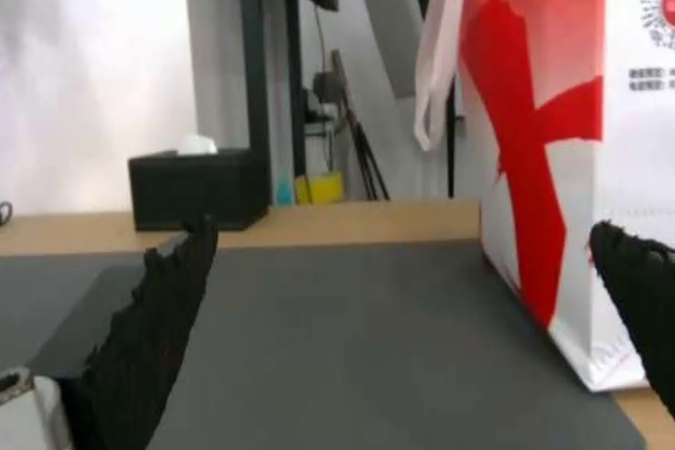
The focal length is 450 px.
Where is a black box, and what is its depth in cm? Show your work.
Location: (177, 188)
Opposite edges: (131, 189), (270, 189)
Span in the image = 270 − 131 = 139 px
Physical span ≈ 22.7 cm
Depth = focal length × physical span ÷ span in the image = 450 × 22.7 ÷ 139 = 73.5 cm
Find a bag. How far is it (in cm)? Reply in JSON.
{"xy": [598, 22], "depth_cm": 27.9}
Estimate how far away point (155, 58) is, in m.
0.86
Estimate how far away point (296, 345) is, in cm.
38.5
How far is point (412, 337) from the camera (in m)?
0.39
